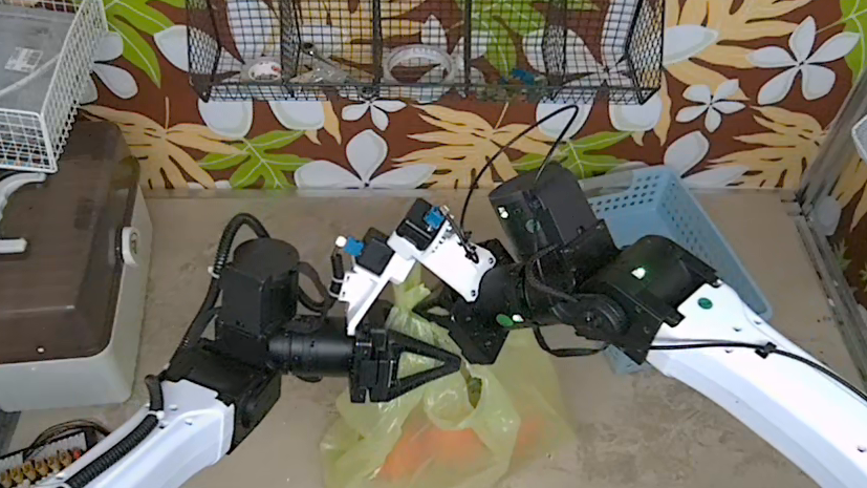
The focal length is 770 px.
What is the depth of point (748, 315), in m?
0.518
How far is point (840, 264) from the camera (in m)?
1.200
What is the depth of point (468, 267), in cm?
65.5
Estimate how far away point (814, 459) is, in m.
0.480
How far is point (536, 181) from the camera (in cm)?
58.2
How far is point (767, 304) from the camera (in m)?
0.997
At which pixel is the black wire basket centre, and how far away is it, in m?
(381, 16), 0.987 m
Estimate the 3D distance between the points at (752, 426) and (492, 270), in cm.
24.7
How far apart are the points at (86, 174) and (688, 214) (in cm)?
83.4
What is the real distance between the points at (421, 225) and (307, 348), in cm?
15.5
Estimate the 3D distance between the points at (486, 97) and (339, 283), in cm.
38.6
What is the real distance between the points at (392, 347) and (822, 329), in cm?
72.7
